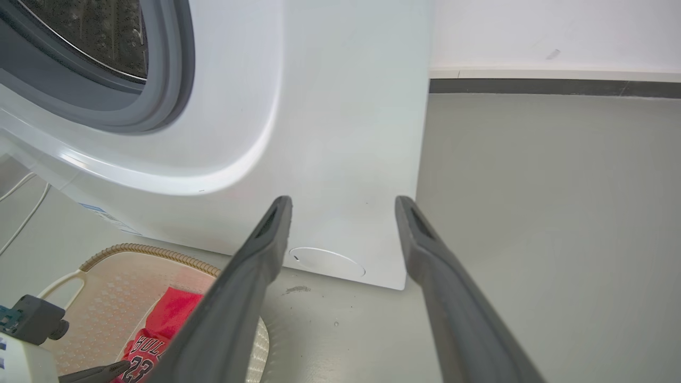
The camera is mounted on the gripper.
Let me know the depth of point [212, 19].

roughly 6.1in

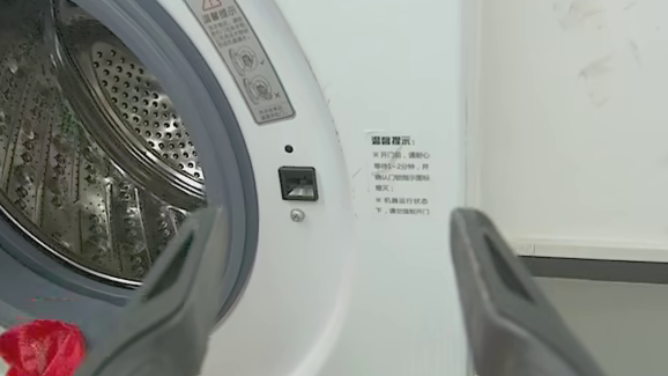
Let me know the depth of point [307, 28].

roughly 10.9in

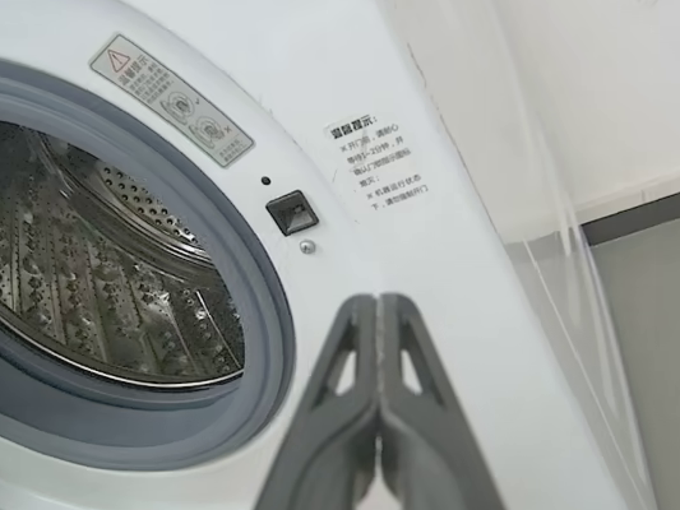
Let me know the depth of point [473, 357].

roughly 13.8in

